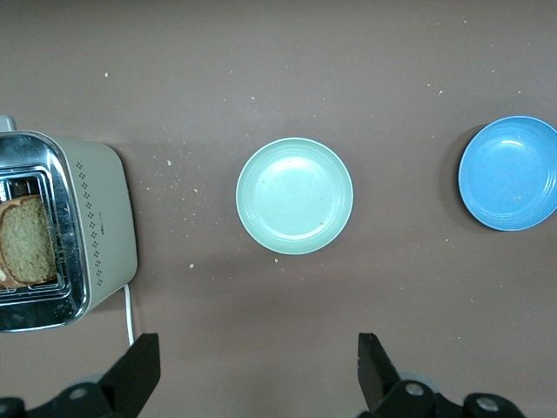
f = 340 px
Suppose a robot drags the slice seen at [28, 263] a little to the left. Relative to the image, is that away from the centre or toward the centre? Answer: away from the centre
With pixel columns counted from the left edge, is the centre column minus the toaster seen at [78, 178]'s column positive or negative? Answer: positive
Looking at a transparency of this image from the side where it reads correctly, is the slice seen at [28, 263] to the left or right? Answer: left
